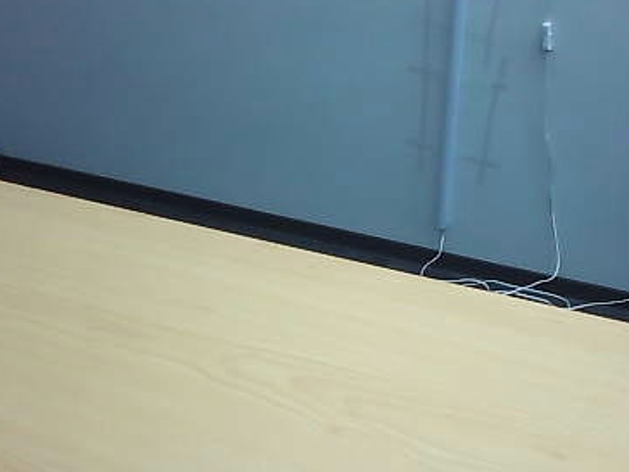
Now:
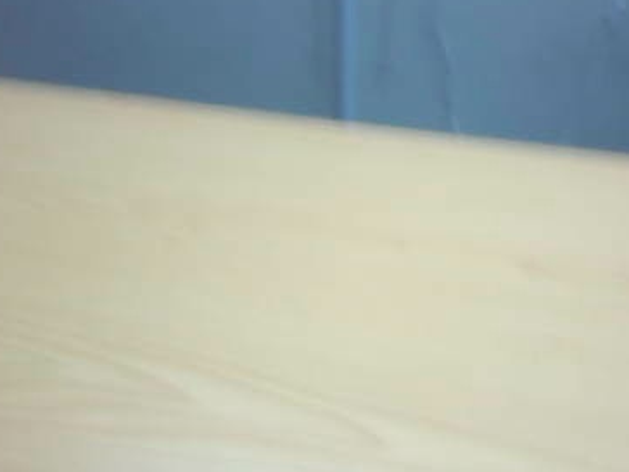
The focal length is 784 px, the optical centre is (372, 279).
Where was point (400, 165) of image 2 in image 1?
[544, 346]
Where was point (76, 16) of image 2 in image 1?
[196, 100]
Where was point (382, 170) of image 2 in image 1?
[528, 352]
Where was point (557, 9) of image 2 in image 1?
out of view
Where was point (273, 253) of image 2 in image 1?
[428, 450]
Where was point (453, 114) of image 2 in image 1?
[553, 214]
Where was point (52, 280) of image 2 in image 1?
[219, 467]
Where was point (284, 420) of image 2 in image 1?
out of view
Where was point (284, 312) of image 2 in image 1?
out of view
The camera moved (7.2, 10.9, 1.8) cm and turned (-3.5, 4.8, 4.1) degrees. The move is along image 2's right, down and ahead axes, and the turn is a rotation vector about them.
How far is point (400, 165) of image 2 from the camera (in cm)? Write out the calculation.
Same point in image 1: (544, 346)
Lens distortion: small
Corrected for the turn = (544, 346) rotated by (3.5, -4.8, -4.1) degrees = (478, 287)
Parallax in y = 287 - 165 = 122 px
Pixels from centre = 287 - 279 = 8 px
Depth = (focal length * move down - pixels from centre * move ahead) / parallax = (784 * 10.9 - 8 * 1.8) / 122 = (8545.6 - 14.4) / 122 = 8531.2 / 122 = 69.9 cm
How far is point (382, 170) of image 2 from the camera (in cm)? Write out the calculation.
Same point in image 1: (528, 352)
Lens distortion: small
Corrected for the turn = (528, 352) rotated by (3.5, -4.8, -4.1) degrees = (463, 294)
Parallax in y = 294 - 170 = 124 px
Pixels from centre = 294 - 279 = 15 px
Depth = (focal length * move down - pixels from centre * move ahead) / parallax = (784 * 10.9 - 15 * 1.8) / 124 = (8545.6 - 27) / 124 = 8518.6 / 124 = 68.7 cm
